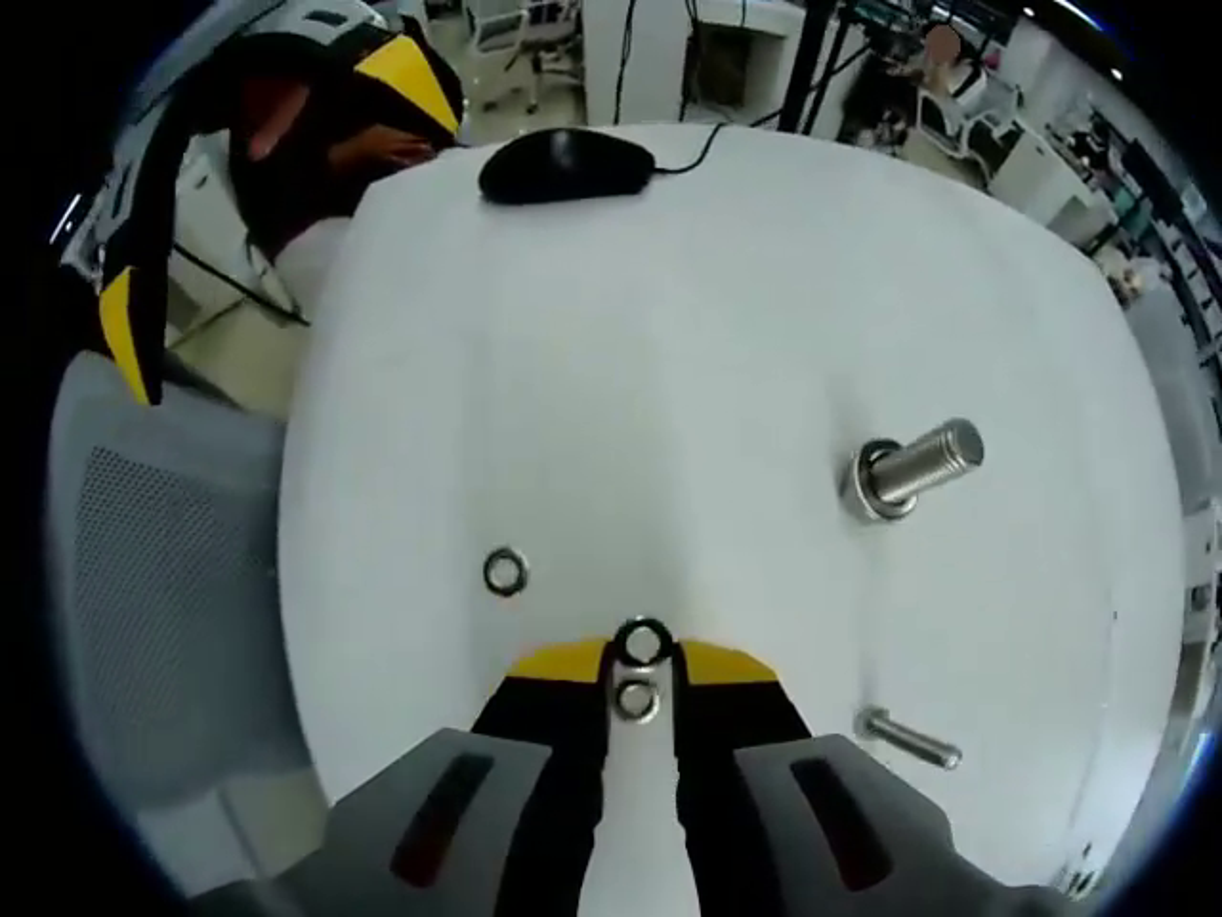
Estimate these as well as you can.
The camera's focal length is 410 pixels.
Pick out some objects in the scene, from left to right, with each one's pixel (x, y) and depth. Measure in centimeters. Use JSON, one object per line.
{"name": "white desk", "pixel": [510, 432], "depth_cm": 16.4}
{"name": "black computer mouse", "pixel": [539, 167], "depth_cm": 18.7}
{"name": "large silver bolt", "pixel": [884, 478], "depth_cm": 13.0}

